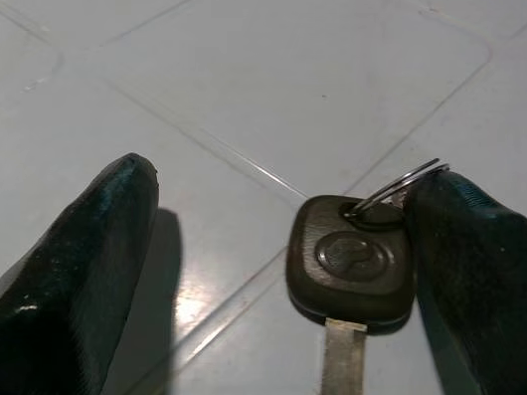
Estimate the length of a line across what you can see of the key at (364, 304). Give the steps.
Physical size: about 2.7 cm
Edge pixels: (294, 304), (411, 304)
Size in the image = 411 - 294 = 117 px
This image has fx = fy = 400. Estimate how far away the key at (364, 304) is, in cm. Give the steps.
Distance = focal length * physical size / size in the image = 400 * 2.7 / 117 = 9.2 cm
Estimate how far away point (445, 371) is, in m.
0.091
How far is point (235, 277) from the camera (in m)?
0.106
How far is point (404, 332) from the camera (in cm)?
9.6
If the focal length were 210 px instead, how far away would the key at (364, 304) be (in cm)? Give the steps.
Distance = focal length * physical size / size in the image = 210 * 2.7 / 117 = 4.8 cm
